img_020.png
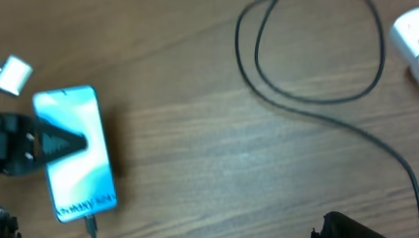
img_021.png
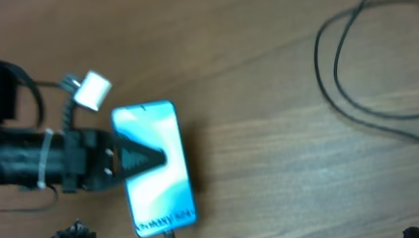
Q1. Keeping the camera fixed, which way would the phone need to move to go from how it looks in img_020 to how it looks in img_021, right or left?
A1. right

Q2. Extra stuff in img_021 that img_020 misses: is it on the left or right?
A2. left

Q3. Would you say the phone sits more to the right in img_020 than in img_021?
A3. no

